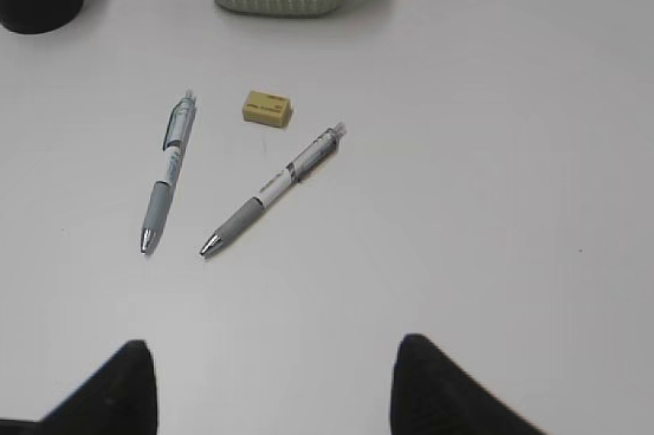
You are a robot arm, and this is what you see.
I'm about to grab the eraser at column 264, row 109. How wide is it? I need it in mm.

~23 mm

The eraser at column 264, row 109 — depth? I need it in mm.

~434 mm

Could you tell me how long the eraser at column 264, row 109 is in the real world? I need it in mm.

~35 mm

